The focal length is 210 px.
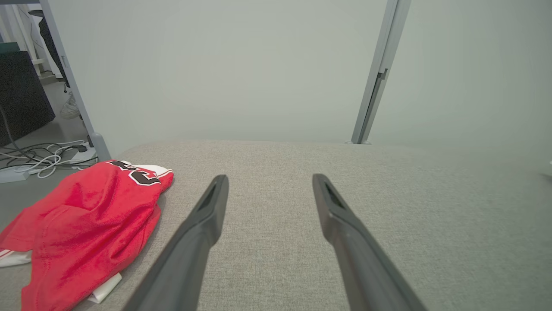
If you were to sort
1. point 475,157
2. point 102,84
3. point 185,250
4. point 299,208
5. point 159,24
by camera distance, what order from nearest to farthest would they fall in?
point 185,250
point 299,208
point 475,157
point 159,24
point 102,84

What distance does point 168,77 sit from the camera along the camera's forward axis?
0.672 m

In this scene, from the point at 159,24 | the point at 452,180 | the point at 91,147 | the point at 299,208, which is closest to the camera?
the point at 299,208

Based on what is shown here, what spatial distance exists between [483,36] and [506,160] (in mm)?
423

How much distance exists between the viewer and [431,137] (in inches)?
31.76

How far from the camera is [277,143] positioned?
19.08 inches

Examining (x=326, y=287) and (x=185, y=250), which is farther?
(x=326, y=287)

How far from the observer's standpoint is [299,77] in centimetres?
68.3

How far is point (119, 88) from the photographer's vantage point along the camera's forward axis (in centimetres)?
68.5

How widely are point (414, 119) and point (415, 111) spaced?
3.1 centimetres

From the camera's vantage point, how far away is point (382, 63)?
26.42 inches

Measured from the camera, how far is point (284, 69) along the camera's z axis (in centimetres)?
66.9

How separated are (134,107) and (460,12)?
1.081m

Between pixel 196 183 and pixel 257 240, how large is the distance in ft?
0.485

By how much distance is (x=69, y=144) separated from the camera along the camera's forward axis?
1.157 metres

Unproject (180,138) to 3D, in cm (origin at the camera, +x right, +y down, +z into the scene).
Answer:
(-36.0, -10.7, 78.7)

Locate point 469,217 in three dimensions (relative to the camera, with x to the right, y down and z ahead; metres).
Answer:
(0.281, 0.074, 0.295)

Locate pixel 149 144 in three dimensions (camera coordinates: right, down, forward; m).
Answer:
(-0.292, -0.052, 0.483)

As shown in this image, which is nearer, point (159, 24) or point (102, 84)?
point (159, 24)

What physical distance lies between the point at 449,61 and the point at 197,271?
36.18 inches

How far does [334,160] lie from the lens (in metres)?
0.418

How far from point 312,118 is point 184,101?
447 millimetres

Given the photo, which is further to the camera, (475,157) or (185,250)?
(475,157)
